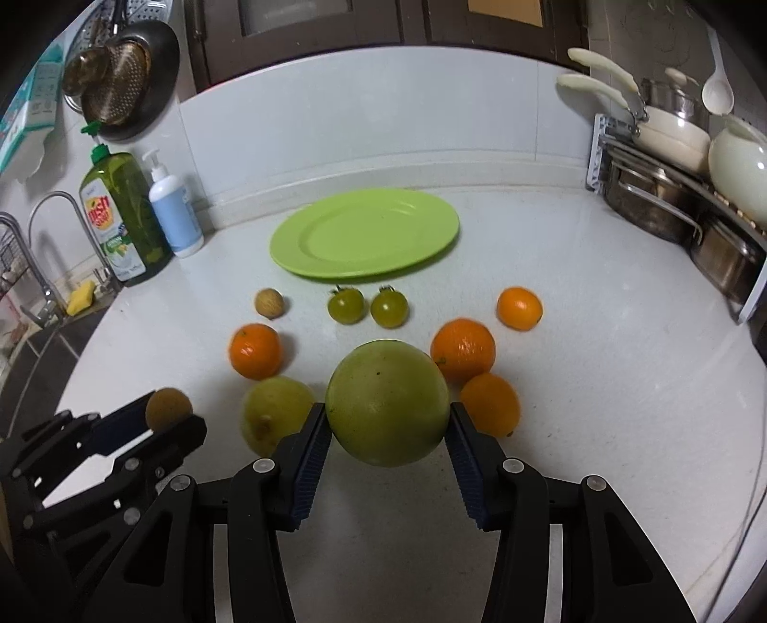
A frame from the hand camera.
Which way would a fan aimed from the large green round fruit located at (387, 401) at the small tan fruit located at (270, 304) push the air, right or left as seen by the camera? left
Would the small tan fruit located at (270, 304) need a longer hook than the large green round fruit located at (387, 401) to pull it in to the camera? yes
If the camera photo were rotated 180 degrees, which side of the small tan fruit located at (270, 304) would the large green round fruit located at (387, 401) appear on: right or left? left
